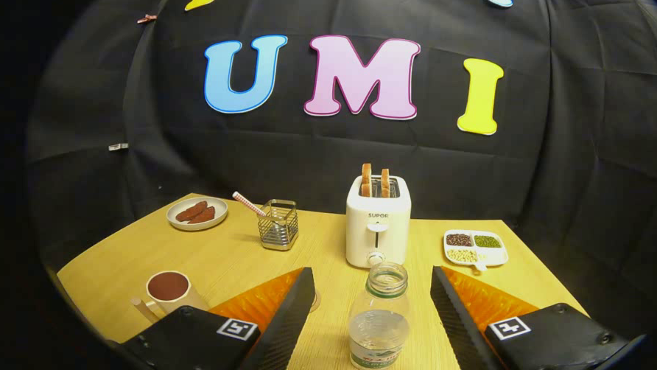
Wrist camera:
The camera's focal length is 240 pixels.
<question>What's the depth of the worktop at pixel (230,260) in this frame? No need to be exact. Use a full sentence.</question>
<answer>The depth at the worktop at pixel (230,260) is 459 mm.</answer>
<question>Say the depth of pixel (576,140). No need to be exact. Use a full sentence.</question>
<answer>The estimated depth of pixel (576,140) from the camera is 483 mm.</answer>
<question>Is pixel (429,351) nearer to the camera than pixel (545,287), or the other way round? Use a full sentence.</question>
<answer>From the camera's viewpoint, the closer of pixel (545,287) and pixel (429,351) is pixel (429,351).</answer>
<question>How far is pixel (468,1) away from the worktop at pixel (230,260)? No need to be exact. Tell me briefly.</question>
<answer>Straight-line distance, pixel (468,1) to the worktop at pixel (230,260): 1128 mm.</answer>
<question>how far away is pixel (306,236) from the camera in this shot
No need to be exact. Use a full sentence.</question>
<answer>In camera coordinates, pixel (306,236) has a depth of 562 mm.</answer>
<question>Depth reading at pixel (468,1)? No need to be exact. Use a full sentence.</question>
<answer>Pixel (468,1) lies at roughly 485 mm from the camera.</answer>
